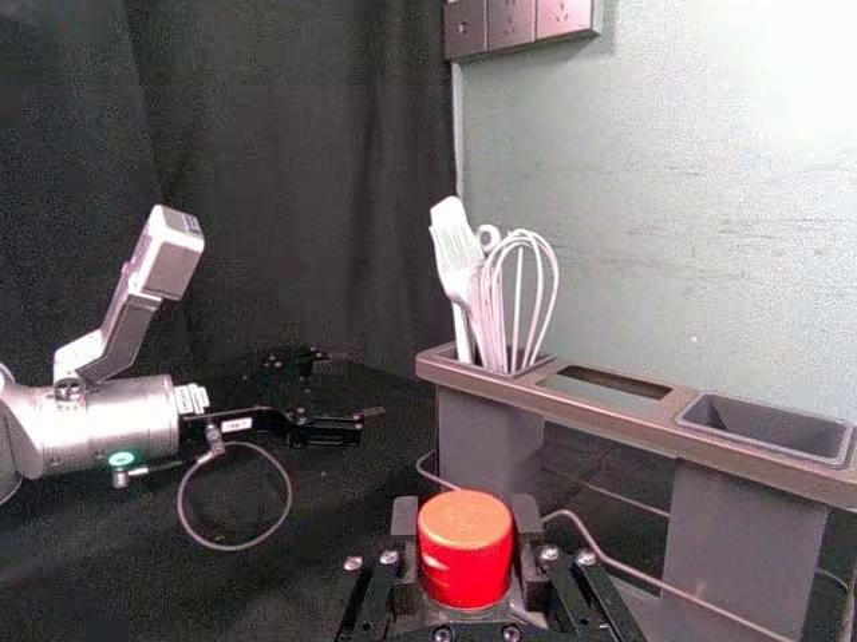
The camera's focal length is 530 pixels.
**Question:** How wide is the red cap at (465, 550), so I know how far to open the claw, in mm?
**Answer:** 26 mm

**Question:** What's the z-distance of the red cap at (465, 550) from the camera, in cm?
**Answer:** 13.5 cm

